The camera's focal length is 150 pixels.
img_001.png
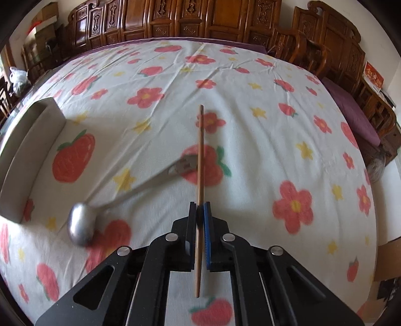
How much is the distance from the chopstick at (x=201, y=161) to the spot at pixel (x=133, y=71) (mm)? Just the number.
257

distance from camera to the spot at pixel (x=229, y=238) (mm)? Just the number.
76

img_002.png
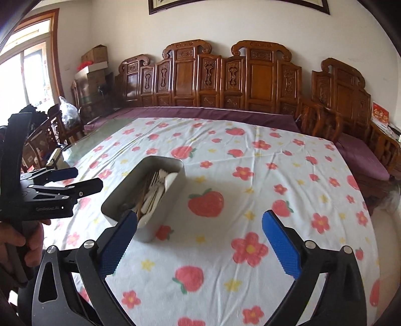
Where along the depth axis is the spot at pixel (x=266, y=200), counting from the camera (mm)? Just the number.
319

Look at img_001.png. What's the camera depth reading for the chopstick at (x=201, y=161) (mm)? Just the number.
148

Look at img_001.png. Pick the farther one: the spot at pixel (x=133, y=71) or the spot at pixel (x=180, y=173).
spot at pixel (x=133, y=71)

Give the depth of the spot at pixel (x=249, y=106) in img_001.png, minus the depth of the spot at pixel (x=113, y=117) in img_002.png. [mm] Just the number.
-1158

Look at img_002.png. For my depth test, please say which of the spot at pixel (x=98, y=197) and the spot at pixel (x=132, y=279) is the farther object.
spot at pixel (x=98, y=197)

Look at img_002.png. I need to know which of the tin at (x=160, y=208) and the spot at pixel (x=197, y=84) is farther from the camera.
spot at pixel (x=197, y=84)

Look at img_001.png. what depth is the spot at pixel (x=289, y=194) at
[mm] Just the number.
138

